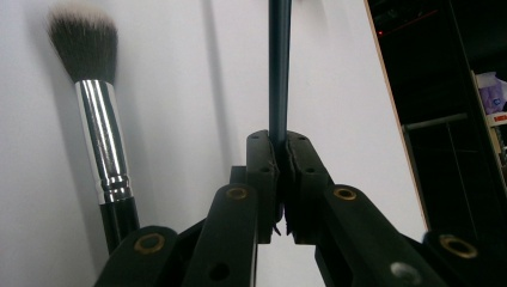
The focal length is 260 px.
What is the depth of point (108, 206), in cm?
9.2
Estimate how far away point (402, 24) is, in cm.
177.0
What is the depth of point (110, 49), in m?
0.10
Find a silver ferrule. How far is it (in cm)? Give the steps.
Position in the image: (96, 91)
Endpoints: (93, 81), (116, 201)
Span in the image = √((116 − 93)² + (201 − 81)²) = 122 px
Physical span ≈ 4.5 cm
Depth = focal length × physical span / span in the image = 260 × 4.5 / 122 = 9.6 cm
